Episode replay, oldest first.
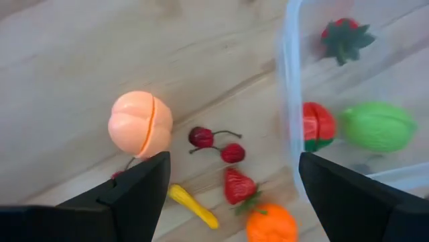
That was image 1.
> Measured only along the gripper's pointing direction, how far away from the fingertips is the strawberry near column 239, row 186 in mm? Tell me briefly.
80 mm ahead.
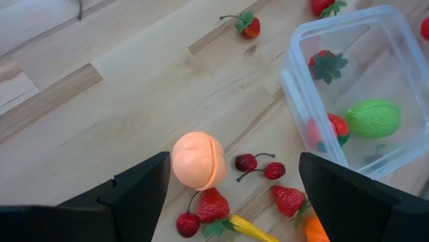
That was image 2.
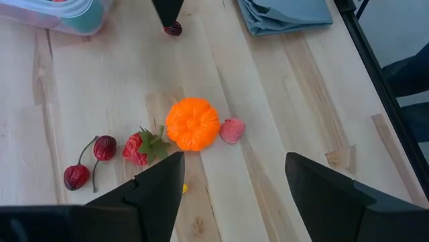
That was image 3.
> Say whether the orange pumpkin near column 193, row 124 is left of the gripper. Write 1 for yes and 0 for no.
1
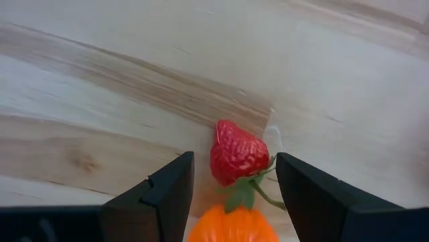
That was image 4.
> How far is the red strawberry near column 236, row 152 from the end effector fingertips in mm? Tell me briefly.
Close to 5 mm.
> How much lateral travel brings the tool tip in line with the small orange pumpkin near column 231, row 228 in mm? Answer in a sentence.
My estimate is 3 mm left.
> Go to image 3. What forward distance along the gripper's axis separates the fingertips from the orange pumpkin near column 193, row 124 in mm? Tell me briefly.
The orange pumpkin near column 193, row 124: 90 mm.
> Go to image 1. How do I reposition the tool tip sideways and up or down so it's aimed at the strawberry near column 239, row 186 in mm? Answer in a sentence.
The offset is 12 mm right and 74 mm down.
